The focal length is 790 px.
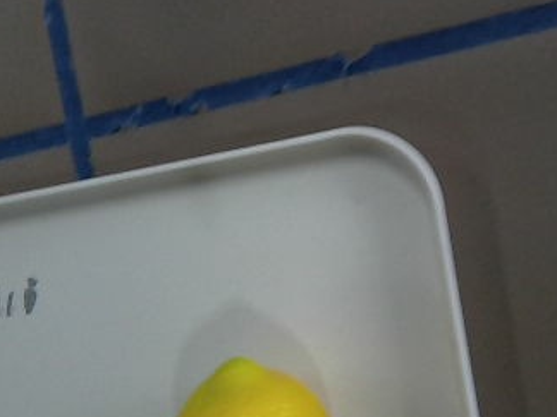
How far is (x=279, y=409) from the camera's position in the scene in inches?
11.39

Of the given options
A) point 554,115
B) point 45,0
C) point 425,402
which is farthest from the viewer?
point 45,0

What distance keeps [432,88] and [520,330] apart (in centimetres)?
9.9

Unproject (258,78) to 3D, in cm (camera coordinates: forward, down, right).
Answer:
(32.8, -5.4, -0.8)

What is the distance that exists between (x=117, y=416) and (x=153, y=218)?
9.0 cm

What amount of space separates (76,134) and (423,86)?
157 millimetres

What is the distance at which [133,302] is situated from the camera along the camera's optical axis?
0.356 metres

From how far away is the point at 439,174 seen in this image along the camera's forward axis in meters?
0.305

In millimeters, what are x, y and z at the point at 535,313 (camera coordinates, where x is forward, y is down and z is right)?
(296, 40, 97)

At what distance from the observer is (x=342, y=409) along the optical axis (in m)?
0.325

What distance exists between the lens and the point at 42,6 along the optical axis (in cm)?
36.2

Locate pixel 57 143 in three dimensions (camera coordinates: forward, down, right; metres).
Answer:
(0.365, -0.029, -0.098)

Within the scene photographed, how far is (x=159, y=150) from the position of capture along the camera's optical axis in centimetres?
34.7

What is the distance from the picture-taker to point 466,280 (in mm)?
304

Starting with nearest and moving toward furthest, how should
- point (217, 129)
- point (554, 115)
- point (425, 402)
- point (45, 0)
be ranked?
point (554, 115) → point (425, 402) → point (217, 129) → point (45, 0)

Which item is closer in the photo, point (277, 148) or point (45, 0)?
point (277, 148)

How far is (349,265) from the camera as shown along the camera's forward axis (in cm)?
31.9

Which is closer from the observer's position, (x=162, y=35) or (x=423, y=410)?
(x=423, y=410)

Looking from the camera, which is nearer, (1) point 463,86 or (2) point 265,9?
(1) point 463,86

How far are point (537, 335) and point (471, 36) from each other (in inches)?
4.59

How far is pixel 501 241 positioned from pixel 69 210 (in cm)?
18.9

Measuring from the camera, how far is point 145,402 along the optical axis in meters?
0.358

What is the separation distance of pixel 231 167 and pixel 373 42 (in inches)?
3.07
